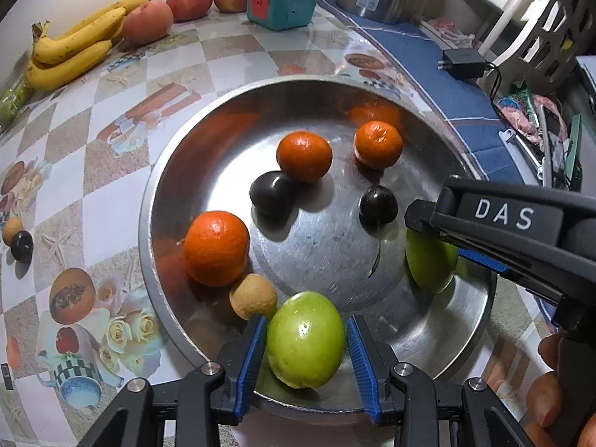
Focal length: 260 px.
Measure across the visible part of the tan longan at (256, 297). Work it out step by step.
Physical span ≈ 2.5 cm
Edges: (238, 316), (271, 284)
Span in the image = √((271 − 238)² + (316 − 284)²) = 46 px
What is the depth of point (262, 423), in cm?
12.5
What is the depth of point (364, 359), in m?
0.085
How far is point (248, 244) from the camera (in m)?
0.130
